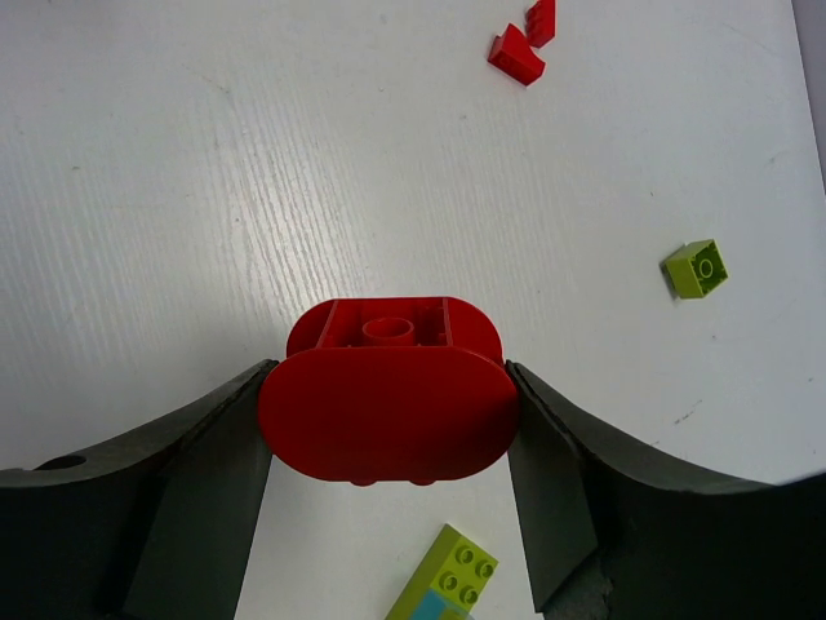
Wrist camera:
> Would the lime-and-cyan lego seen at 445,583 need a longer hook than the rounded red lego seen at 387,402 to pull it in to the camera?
yes
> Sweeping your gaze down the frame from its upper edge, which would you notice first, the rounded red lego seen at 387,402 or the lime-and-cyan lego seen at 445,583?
the rounded red lego
